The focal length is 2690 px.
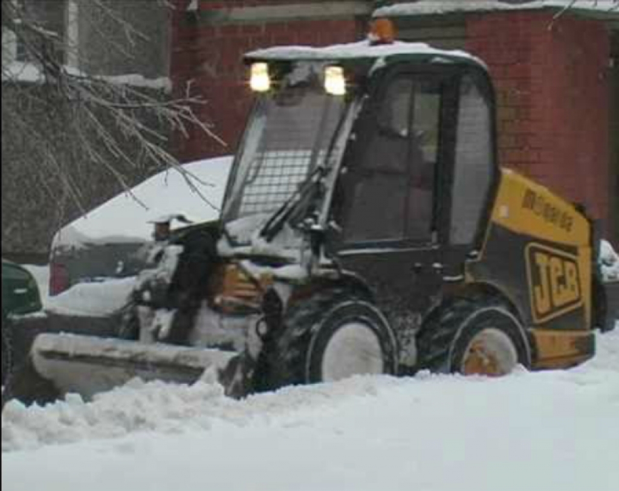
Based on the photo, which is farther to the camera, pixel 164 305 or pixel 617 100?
pixel 617 100

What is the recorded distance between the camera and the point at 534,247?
1822 centimetres

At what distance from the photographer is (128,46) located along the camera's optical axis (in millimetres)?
29703

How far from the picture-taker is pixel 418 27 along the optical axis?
27844 millimetres

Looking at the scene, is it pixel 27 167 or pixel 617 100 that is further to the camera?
pixel 617 100

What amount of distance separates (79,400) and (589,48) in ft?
49.2

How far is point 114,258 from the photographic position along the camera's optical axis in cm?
2020

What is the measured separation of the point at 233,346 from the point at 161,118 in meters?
1.39

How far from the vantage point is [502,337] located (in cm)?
1741

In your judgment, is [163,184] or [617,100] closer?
[163,184]

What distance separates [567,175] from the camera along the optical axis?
26906mm

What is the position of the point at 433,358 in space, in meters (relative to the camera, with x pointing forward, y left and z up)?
(16.67, -0.77, -0.70)

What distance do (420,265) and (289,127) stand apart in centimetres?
120

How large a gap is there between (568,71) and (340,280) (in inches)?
454

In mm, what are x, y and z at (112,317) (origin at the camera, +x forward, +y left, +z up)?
(16578, 1218, -442)

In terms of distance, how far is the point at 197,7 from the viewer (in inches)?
1192

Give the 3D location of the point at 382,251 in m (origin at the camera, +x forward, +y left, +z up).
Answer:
(16.31, -0.44, -0.04)

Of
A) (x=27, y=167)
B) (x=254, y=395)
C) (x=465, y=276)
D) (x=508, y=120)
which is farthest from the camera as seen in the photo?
(x=508, y=120)

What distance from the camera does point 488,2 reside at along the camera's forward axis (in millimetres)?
26375

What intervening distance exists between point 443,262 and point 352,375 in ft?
5.58

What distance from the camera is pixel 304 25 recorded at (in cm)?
2905

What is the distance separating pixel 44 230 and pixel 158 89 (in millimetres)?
2108

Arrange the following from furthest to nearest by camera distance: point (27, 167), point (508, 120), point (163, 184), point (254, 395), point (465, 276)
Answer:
point (508, 120), point (163, 184), point (465, 276), point (254, 395), point (27, 167)
